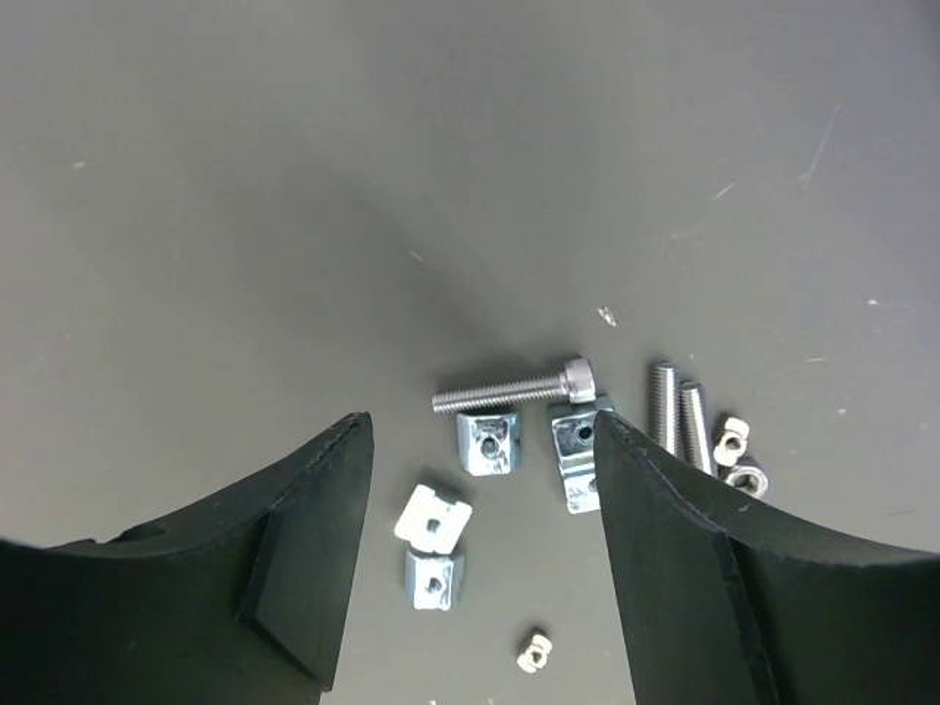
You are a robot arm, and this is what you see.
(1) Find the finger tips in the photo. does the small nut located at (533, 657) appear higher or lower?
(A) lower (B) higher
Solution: A
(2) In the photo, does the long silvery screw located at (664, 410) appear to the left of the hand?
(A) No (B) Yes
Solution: A
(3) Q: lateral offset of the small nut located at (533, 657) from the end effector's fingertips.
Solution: Right by 1.9 cm
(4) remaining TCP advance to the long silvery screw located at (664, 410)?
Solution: 1.8 cm
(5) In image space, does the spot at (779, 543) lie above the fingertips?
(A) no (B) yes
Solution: A
